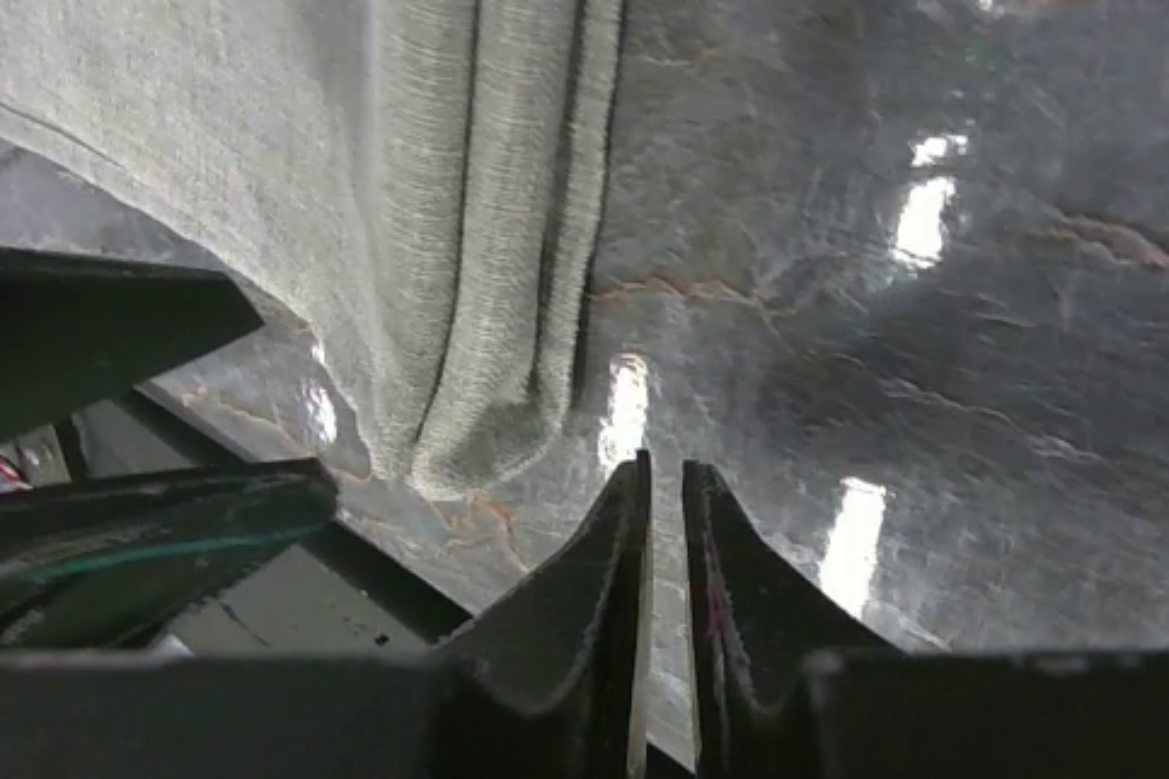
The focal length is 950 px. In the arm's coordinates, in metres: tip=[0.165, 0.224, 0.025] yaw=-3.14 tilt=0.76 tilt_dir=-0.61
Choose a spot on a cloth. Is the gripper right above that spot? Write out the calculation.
Cloth: pixel (301, 8)
Going straight down, the gripper lands at: (719, 445)
Error right in the picture ≈ -0.093 m
Error up in the picture ≈ 0.064 m
Picture right, in the arm's axes = (cos(yaw), sin(yaw)) = (cos(-3.14), sin(-3.14)) = (-1.000, -0.002)
Picture up, in the arm's axes = (-sin(yaw), cos(yaw)) = (0.002, -1.000)
Move = error right · picture right + error up · picture up = -0.093 · (-1.000, -0.002) + 0.064 · (0.002, -1.000) = (0.093, -0.064) m
Target = tip + move = (0.165, 0.224) + (0.093, -0.064) = (0.258, 0.160) m
Length of the move = √(0.093² + (-0.064)²) = 0.113 m
Lined up (within 0.02 m)? 0.113 ≥ 0.02, so no
